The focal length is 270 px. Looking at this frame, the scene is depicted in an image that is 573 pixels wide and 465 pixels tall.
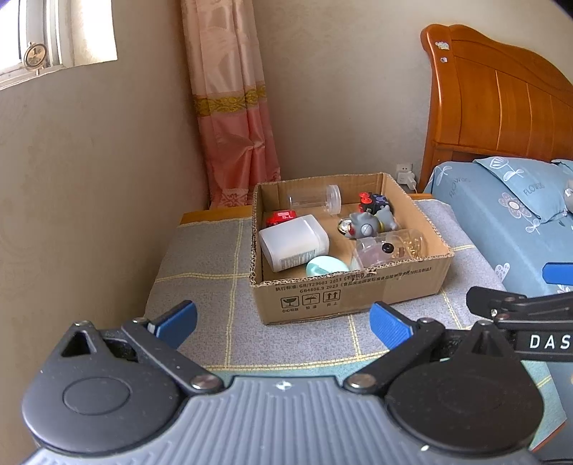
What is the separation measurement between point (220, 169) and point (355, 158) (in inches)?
24.71

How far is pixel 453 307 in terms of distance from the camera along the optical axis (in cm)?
30.6

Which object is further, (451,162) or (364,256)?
(451,162)

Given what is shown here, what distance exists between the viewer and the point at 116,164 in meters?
0.368

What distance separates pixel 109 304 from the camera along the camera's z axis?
1.089 feet

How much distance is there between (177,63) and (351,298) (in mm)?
731

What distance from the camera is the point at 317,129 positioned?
1.054 metres

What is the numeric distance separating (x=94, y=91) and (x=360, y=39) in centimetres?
97.9

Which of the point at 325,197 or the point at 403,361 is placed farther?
the point at 325,197

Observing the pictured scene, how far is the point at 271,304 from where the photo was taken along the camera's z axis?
291 mm

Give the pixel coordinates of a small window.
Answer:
(53, 36)

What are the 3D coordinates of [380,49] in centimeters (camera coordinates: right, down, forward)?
(39.1, -77.4, 82.8)

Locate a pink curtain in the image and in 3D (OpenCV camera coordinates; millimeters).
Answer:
(233, 118), at (-147, -351, 703)

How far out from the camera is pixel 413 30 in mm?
751

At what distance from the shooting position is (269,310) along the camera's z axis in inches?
11.74

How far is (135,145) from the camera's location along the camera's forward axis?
42.8 cm

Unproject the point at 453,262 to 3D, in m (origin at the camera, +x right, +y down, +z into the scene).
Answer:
(0.276, 0.038, 0.373)

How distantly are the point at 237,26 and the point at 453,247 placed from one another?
2.378 ft

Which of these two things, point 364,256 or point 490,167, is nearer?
point 364,256
